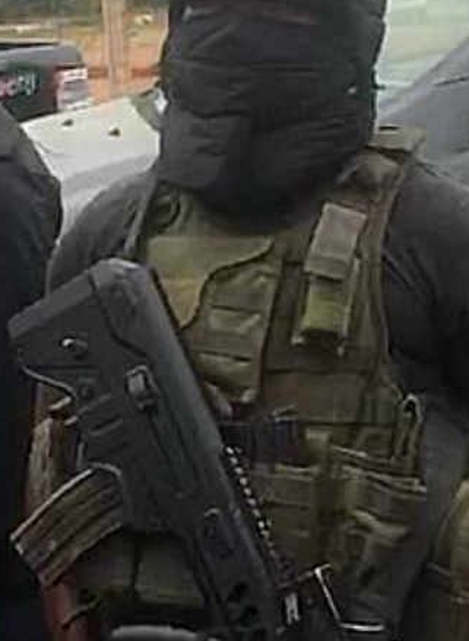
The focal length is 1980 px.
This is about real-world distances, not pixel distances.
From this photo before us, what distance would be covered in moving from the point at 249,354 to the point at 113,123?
3.18m

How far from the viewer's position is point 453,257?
1.99 m

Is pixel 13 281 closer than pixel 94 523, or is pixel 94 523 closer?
pixel 94 523

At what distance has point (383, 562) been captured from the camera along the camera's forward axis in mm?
1914

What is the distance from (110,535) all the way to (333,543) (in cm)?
22

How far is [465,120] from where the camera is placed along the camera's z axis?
4224 millimetres

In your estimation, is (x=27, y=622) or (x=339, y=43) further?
(x=27, y=622)

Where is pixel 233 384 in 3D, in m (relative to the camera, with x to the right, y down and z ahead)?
(0.00, 0.06, 1.95)

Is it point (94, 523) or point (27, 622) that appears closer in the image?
point (94, 523)

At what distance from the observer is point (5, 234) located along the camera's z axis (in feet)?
9.94

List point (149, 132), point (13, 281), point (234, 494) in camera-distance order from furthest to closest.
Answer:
1. point (149, 132)
2. point (13, 281)
3. point (234, 494)

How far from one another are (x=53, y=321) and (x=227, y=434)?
0.69 feet

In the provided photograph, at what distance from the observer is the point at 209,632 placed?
1.90 meters

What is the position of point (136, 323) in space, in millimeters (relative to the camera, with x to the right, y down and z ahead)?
(-95, 3, 1914)

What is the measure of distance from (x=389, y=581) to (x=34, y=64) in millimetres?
9743

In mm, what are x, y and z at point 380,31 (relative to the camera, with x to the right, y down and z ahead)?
(153, -303, 2095)

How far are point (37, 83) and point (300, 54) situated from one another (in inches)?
373

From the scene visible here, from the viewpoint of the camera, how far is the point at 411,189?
2019mm

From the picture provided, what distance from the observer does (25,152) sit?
3.16m

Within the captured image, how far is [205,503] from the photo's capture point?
188cm

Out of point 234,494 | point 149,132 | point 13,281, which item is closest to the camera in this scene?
point 234,494

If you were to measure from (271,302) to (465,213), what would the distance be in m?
0.22

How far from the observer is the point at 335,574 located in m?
1.92
